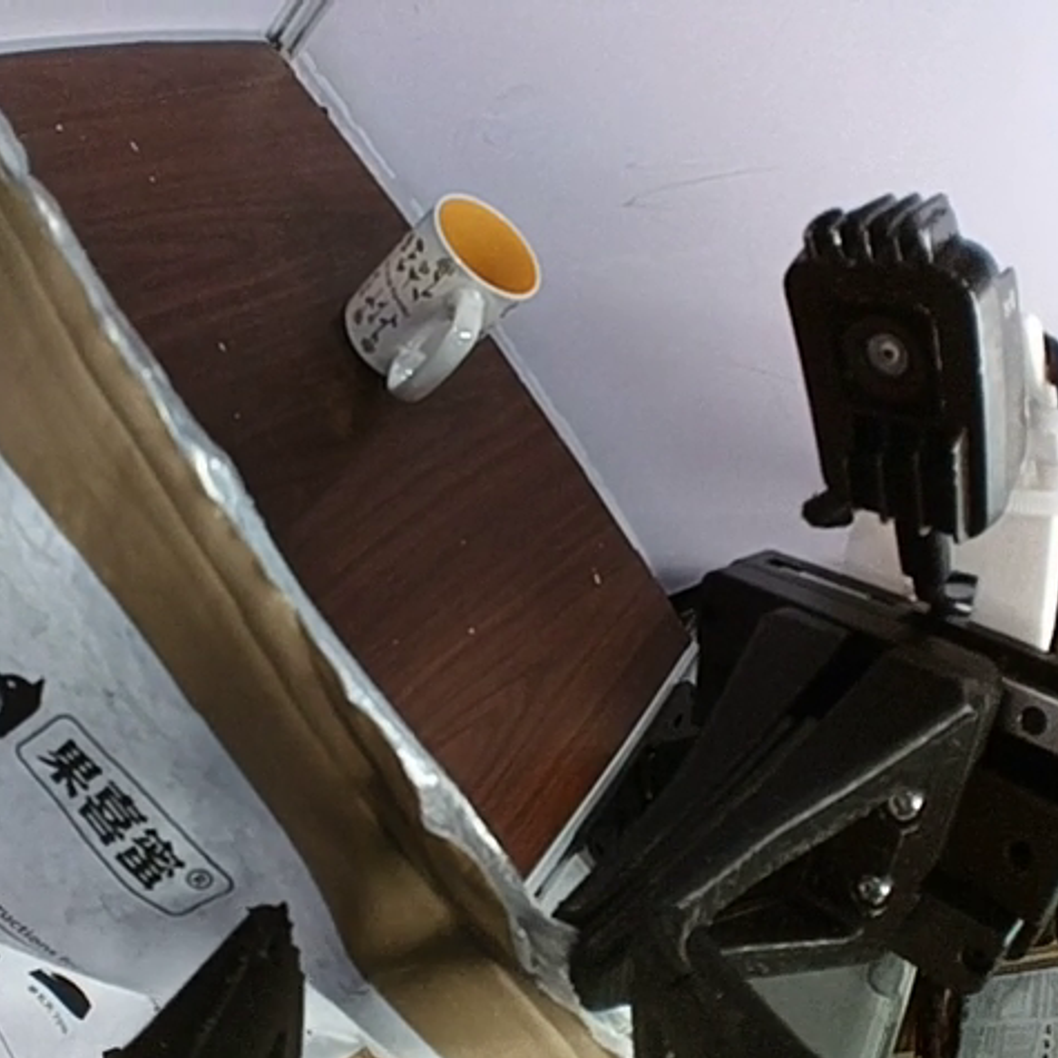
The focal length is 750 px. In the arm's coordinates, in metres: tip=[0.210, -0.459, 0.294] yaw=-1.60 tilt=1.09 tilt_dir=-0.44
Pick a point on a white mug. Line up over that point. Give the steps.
White mug: at (413, 346)
Going straight down, the gripper lands at: (456, 946)
Gap right in the picture ≈ 0.118 m (measured parallel to the ground, though from here the point appears left of the landing spot)
Gap up in the picture ≈ 0.361 m
Picture right, in the arm's axes = (cos(yaw), sin(yaw)) = (cos(-1.60), sin(-1.60)) = (-0.029, -1.000)
Picture up, in the arm's axes = (-sin(yaw), cos(yaw)) = (1.000, -0.029)
Move = gap right × picture right + gap up × picture up = 0.118 × (-0.029, -1.000) + 0.361 × (1.000, -0.029) = (0.358, -0.128) m
Goal = tip + move = (0.210, -0.459) + (0.358, -0.128) = (0.568, -0.587) m
Length of the move = √(0.358² + (-0.128)²) = 0.380 m
Lined up before moving (within 0.02 m)? 0.380 ≥ 0.02, so no
